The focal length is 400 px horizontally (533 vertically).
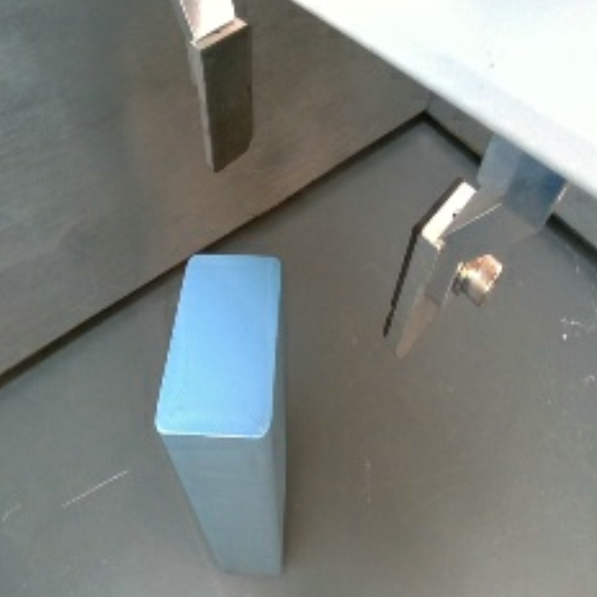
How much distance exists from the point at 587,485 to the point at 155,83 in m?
0.262

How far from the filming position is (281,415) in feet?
0.410

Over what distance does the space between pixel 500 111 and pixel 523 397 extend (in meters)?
0.169

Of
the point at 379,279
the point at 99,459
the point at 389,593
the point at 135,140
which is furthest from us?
the point at 379,279

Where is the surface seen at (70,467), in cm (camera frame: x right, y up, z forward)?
(-10.8, -6.0, 18.3)

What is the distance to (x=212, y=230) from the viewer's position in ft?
0.799

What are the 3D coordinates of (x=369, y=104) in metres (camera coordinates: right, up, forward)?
(0.050, 0.103, 0.289)

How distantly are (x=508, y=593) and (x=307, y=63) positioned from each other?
9.45 inches

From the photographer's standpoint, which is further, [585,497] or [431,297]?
[585,497]

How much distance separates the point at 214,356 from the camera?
9.5cm

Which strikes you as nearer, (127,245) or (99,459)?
(99,459)

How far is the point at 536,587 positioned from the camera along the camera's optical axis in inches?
6.43

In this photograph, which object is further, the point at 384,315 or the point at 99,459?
the point at 384,315

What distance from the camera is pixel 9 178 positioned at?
0.636 feet

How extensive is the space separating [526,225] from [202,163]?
0.186m

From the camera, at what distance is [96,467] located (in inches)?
7.23

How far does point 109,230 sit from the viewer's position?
21.7 cm

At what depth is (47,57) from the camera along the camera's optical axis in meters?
0.198

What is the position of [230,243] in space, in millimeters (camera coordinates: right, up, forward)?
(-43, 26, 254)

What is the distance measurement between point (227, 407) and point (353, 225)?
19.0cm

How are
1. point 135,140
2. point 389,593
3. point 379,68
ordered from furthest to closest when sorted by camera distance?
point 379,68 > point 135,140 > point 389,593

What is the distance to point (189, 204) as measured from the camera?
0.236 meters

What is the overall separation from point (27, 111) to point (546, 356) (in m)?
0.284
